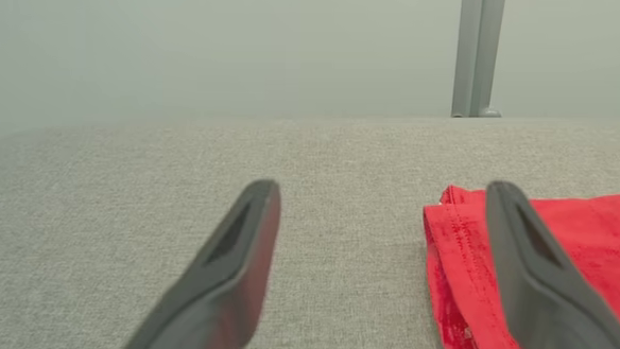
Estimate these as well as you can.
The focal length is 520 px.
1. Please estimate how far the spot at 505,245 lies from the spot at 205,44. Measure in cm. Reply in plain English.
The direct distance between the spot at 505,245 and the spot at 205,44 works out to 76.2 cm.
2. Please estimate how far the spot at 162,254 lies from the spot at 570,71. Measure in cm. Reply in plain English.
The direct distance between the spot at 162,254 and the spot at 570,71 works out to 73.2 cm.
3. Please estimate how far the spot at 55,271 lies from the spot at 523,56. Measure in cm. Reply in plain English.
The direct distance between the spot at 55,271 and the spot at 523,56 works out to 72.6 cm.
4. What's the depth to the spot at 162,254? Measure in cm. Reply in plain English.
From the viewpoint of this photo, the spot at 162,254 is 32.8 cm away.
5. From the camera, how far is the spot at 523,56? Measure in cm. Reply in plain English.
As far as I can tell, the spot at 523,56 is 79.5 cm from the camera.
